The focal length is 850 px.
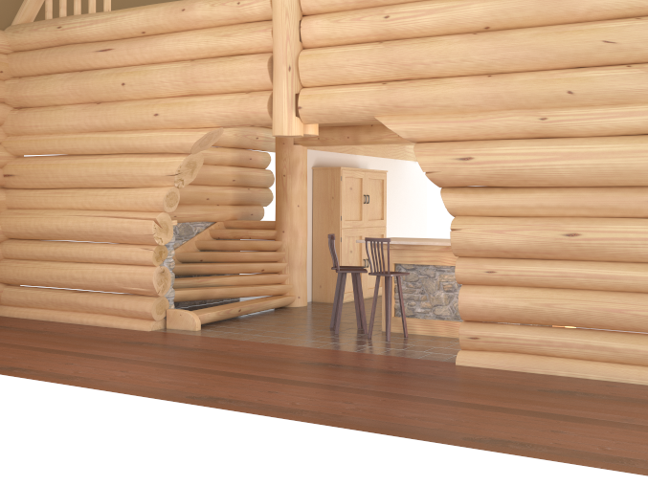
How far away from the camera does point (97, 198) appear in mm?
12267

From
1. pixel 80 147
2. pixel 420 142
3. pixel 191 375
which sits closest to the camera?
pixel 191 375

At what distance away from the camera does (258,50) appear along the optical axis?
10.8 meters

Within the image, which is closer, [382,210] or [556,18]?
[556,18]

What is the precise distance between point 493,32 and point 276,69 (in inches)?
108

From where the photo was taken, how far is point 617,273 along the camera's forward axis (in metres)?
8.50

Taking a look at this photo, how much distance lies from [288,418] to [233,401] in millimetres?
791

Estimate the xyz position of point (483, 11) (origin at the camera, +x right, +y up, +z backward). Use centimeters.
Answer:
(175, 254, -918)

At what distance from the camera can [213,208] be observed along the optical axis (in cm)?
1471

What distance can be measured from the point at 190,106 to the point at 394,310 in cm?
391

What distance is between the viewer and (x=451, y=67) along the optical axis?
937 centimetres

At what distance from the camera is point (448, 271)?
11.3 metres

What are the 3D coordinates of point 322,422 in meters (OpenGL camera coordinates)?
(-0.01, -1.44, -6.87)

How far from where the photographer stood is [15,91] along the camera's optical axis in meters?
12.9

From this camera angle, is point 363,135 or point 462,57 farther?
point 363,135

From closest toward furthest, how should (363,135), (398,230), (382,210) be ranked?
(363,135) → (382,210) → (398,230)

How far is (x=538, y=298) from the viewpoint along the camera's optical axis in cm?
890

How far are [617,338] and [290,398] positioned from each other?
3.40 metres

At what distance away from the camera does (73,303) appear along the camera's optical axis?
40.8 ft

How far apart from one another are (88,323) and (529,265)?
647cm

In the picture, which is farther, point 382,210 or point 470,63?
point 382,210

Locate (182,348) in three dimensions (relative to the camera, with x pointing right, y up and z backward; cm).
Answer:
(-170, -127, -1030)

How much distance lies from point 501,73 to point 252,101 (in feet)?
10.6
